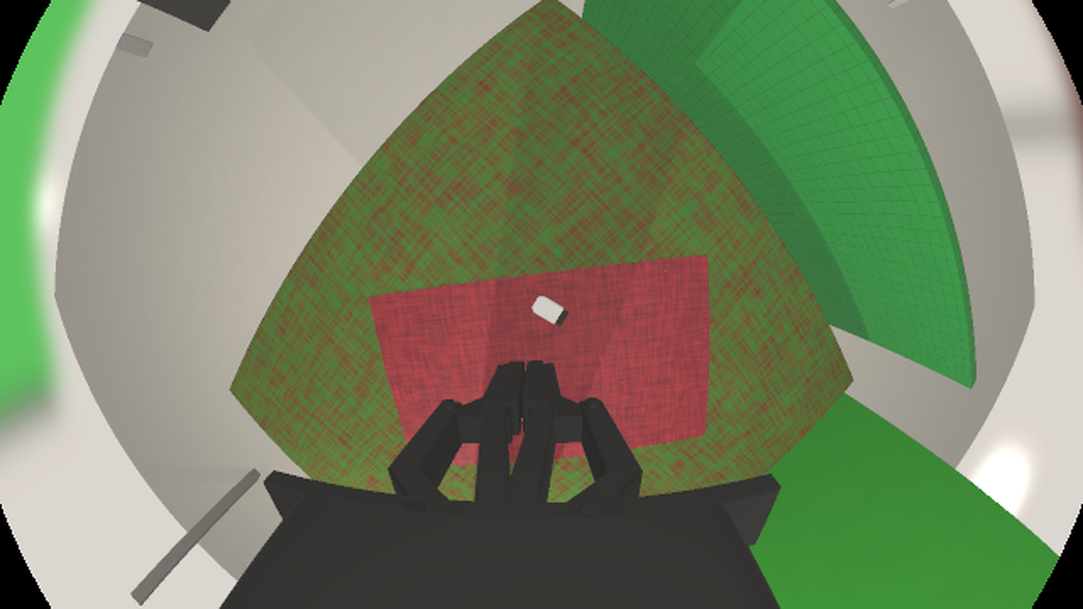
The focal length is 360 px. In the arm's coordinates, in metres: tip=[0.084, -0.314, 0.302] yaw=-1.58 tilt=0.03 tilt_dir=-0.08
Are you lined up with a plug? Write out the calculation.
Plug: pixel (549, 310)
Where the gripper would land: (538, 277)
Gap right in the picture ≈ 0.011 m
Gap up in the picture ≈ -0.039 m
Picture right, in the arm's axes = (cos(yaw), sin(yaw)) = (cos(-1.58), sin(-1.58)) = (-0.009, -1.000)
Picture up, in the arm's axes = (-sin(yaw), cos(yaw)) = (1.000, -0.009)
Move = gap right × picture right + gap up × picture up = 0.011 × (-0.009, -1.000) + (-0.039) × (1.000, -0.009) = (-0.039, -0.011) m
New position = tip + move = (0.084, -0.314) + (-0.039, -0.011) = (0.045, -0.325) m
Distance to move = √((-0.039)² + (-0.011)²) = 0.041 m
Lined up (within 0.02 m)? 0.041 ≥ 0.02, so no
